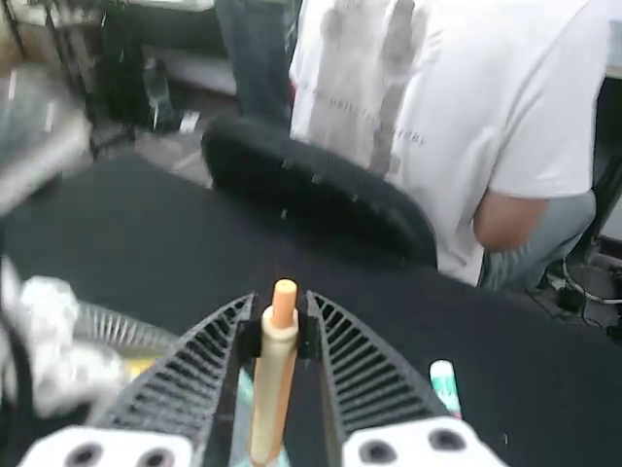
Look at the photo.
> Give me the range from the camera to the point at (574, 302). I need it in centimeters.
128.4 centimeters.
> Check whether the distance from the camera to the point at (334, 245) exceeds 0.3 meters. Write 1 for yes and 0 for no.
1
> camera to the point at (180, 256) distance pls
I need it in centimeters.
53.2 centimeters.
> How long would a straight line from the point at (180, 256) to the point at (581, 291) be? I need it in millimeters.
1236 millimeters.
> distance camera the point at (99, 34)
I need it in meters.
2.285 meters.
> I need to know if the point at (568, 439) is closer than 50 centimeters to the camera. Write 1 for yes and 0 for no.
1
